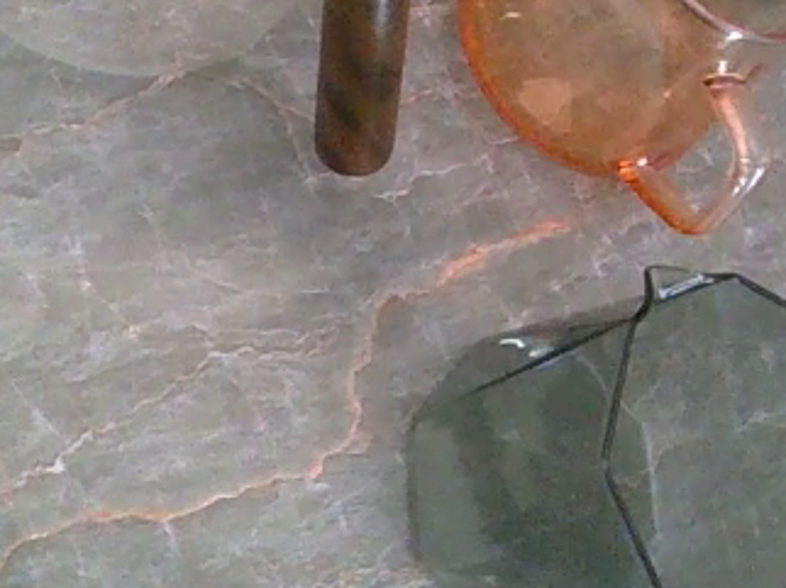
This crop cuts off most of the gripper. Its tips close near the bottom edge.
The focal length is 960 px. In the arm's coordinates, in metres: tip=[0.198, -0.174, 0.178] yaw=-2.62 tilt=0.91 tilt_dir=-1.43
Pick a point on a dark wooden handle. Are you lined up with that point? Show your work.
Dark wooden handle: at (362, 71)
Spot straight below the gripper: (115, 575)
Error right in the picture ≈ 0.037 m
Error up in the picture ≈ 0.115 m
Picture right, in the arm's axes = (cos(yaw), sin(yaw)) = (cos(-2.62), sin(-2.62)) = (-0.867, -0.498)
Picture up, in the arm's axes = (-sin(yaw), cos(yaw)) = (0.498, -0.867)
Move = error right * picture right + error up * picture up = 0.037 * (-0.867, -0.498) + 0.115 * (0.498, -0.867) = (0.025, -0.118) m
Goal = tip + move = (0.198, -0.174) + (0.025, -0.118) = (0.223, -0.292) m
Distance to move = sqrt(0.025^2 + (-0.118)^2) = 0.121 m
Lined up (within 0.02 m)? 0.121 >= 0.02, so no
